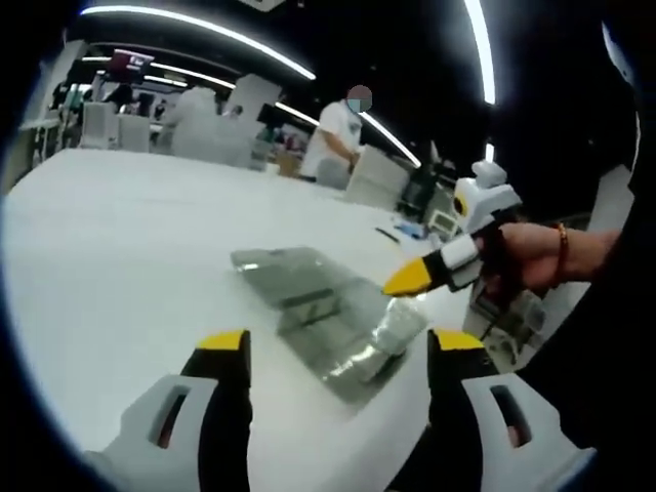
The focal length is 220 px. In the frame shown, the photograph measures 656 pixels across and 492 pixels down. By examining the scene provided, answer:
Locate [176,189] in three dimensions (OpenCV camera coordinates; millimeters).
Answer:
(-425, -131, 453)

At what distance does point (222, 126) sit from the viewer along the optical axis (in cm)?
96.3

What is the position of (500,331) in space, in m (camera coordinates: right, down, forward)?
(2.113, 1.202, 2.023)

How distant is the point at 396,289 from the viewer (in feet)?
0.653

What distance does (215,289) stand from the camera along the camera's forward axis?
23.7 cm

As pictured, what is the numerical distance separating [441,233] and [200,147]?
4.880ft

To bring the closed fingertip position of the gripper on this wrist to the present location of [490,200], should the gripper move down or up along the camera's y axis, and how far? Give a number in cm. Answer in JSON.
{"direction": "up", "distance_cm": 9.1}

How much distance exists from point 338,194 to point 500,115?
3.180 meters

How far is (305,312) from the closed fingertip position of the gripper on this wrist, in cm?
13.2

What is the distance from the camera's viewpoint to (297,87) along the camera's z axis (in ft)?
14.199

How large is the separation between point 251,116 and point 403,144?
11.921 ft

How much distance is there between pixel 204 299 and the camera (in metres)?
0.213

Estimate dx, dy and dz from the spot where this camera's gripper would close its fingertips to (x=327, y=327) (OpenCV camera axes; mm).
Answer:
(-10, 64, 139)

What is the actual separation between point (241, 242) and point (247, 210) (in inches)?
7.10

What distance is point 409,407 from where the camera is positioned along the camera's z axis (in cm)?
17.5

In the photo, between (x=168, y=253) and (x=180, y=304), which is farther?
(x=168, y=253)

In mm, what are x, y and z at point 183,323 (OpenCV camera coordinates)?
(-156, 87, 169)

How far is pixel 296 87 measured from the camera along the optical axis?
4.340 m

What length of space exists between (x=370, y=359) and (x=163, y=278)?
10.83 inches

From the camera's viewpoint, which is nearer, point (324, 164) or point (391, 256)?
point (391, 256)

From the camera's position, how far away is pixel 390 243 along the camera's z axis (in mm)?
783

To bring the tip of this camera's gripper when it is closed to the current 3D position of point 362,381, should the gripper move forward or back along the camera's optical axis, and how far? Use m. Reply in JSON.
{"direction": "forward", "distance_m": 0.072}

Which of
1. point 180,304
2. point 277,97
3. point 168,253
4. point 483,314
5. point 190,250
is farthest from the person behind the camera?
point 277,97

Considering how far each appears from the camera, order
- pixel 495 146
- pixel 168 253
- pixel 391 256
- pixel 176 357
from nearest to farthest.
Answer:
pixel 176 357 < pixel 168 253 < pixel 391 256 < pixel 495 146

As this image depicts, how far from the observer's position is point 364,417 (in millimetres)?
153

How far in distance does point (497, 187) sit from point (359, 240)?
490 mm

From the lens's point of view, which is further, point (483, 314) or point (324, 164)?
point (483, 314)
